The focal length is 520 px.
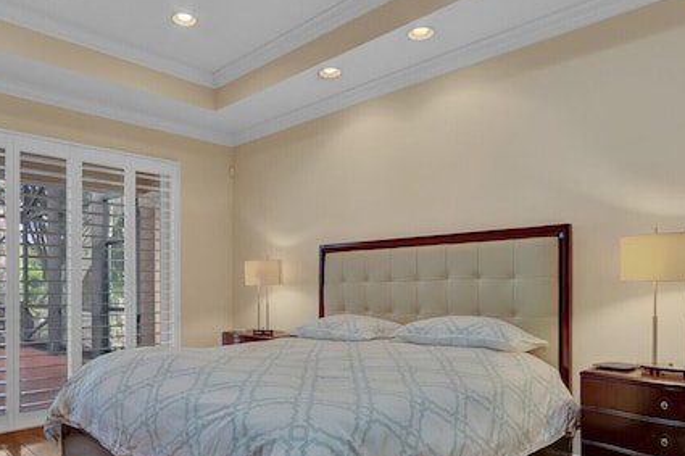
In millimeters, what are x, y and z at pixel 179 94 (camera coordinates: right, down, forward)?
(-1373, -1115, 4356)

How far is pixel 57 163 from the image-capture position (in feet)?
13.4

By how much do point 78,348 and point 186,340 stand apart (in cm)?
101

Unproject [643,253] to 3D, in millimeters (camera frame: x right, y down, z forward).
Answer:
(1361, 123, 2426)

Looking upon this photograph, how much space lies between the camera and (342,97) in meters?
4.35

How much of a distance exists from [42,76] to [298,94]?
192 centimetres

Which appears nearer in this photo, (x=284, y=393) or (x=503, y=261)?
(x=284, y=393)

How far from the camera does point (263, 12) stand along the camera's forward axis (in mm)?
3564

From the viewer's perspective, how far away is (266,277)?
4.46m

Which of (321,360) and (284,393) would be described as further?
(321,360)

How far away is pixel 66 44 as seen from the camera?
12.1 feet

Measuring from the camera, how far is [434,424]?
72.9 inches

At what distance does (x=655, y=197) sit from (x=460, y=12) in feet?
4.80

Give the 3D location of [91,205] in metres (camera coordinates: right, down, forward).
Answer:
(-2.08, -0.18, 4.19)

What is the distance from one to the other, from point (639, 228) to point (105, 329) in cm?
388

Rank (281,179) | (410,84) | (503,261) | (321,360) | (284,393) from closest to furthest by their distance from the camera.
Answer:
(284,393) < (321,360) < (503,261) < (410,84) < (281,179)

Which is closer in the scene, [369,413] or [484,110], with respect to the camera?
[369,413]

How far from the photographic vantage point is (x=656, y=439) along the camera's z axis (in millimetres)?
2298

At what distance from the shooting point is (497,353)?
8.88ft

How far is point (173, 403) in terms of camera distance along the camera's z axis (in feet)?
6.19

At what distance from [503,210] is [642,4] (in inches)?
51.3

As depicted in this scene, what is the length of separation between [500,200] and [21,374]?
12.0 feet

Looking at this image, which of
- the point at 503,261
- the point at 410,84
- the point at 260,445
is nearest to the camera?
the point at 260,445
